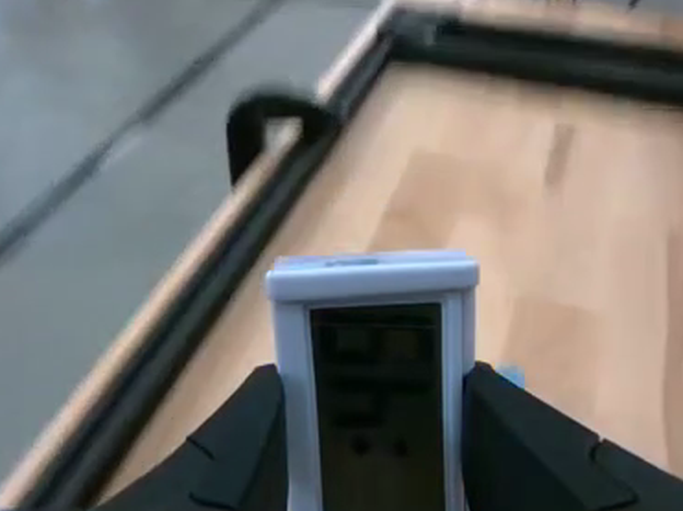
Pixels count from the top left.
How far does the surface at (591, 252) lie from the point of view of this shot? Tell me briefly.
In camera coordinates, the surface at (591, 252) has a depth of 339 millimeters.

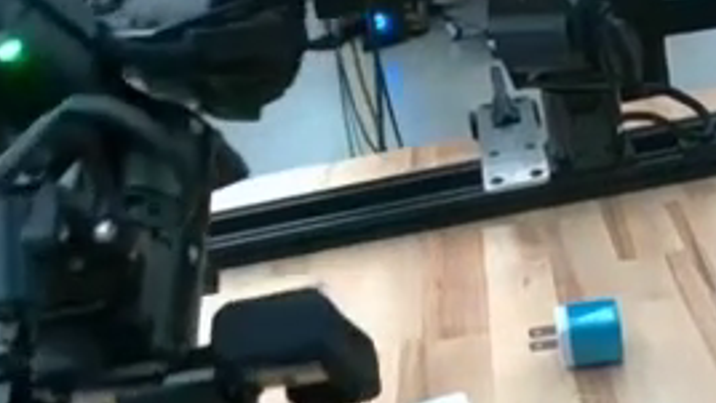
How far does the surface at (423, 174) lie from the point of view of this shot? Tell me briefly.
In camera coordinates, the surface at (423, 174) has a depth of 707 millimeters.

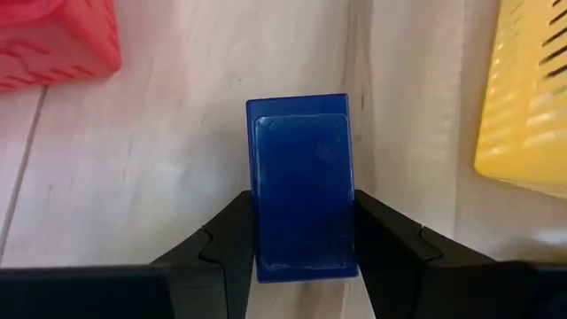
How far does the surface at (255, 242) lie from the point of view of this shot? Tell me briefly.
In camera coordinates, the surface at (255, 242) has a depth of 94 millimeters.

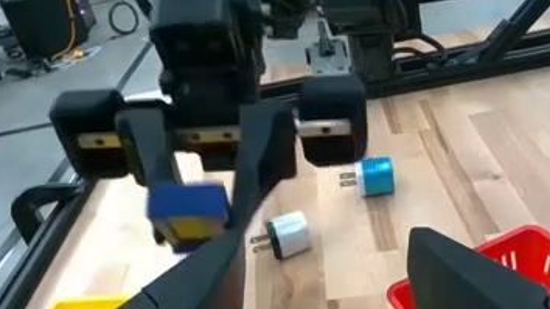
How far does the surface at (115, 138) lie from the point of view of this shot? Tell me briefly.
In camera coordinates, the surface at (115, 138) has a depth of 297 millimeters.

